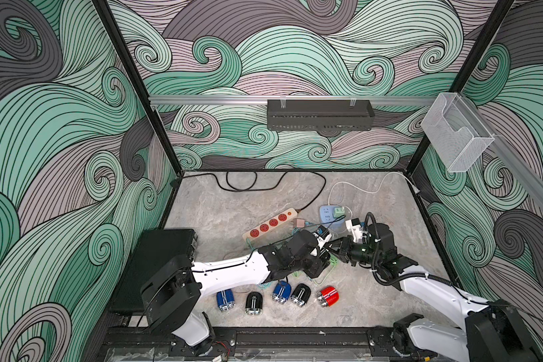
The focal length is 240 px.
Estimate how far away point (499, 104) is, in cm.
76.1
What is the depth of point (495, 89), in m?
0.779
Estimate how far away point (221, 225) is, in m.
1.030
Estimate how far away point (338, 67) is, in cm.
89.1
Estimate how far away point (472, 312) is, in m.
0.440
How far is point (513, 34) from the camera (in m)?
0.723
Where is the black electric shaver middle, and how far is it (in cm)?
(301, 293), 82.0 cm
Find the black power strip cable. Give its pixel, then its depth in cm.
(237, 179), 120.8 cm
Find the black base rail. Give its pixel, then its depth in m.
(144, 339), 0.760 m
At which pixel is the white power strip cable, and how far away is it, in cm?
(416, 190), 119.0 cm
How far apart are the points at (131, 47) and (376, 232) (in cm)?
100.6
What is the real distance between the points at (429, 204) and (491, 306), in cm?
75.9
